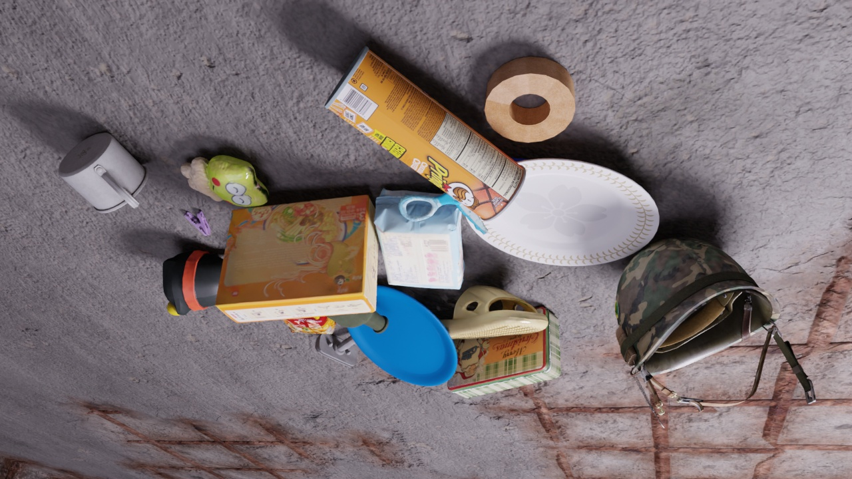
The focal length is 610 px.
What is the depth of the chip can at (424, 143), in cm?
65.3
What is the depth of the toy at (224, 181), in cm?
80.5
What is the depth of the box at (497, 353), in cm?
103.5
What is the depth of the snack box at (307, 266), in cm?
81.0
